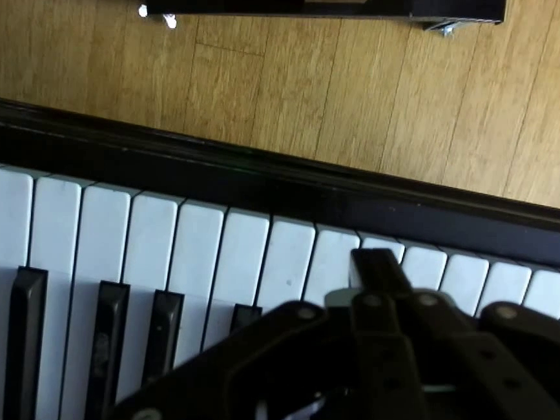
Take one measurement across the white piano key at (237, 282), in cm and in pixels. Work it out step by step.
True span ≈ 2.2 cm
Edges: (214, 278), (256, 286)
Span in the image = √((256 - 214)² + (286 - 278)²) = 43 px
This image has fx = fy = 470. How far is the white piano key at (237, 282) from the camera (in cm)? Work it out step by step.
Depth = focal length × true span / span in the image = 470 × 2.2 / 43 = 24.0 cm
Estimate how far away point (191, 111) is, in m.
0.933
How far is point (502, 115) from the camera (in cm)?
96.2
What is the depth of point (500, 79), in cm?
94.5
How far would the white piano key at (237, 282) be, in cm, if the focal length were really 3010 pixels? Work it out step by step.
Depth = focal length × true span / span in the image = 3010 × 2.2 / 43 = 154.0 cm
